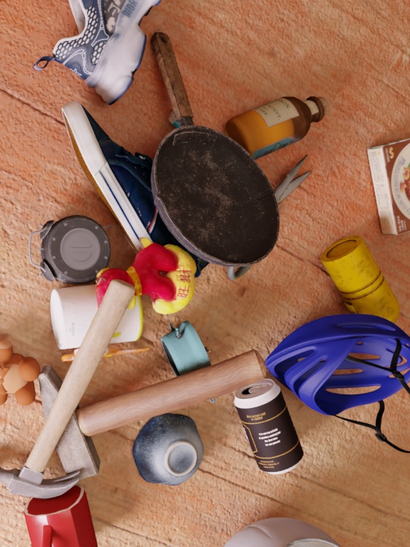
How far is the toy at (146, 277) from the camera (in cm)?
87.7
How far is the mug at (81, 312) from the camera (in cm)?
92.4
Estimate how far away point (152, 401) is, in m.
0.905
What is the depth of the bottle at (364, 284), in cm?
108.3
